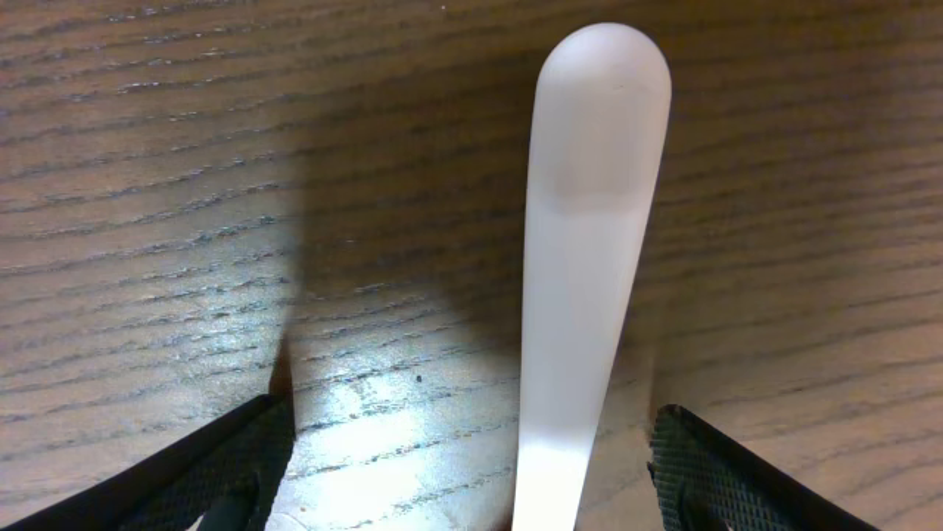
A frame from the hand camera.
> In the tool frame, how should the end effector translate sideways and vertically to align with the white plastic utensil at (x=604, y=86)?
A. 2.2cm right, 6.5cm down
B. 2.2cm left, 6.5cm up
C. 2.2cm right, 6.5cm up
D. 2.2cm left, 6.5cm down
C. 2.2cm right, 6.5cm up
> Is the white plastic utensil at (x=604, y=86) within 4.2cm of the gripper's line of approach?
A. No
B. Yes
A. No
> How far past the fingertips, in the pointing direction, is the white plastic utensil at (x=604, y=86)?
1.0cm.
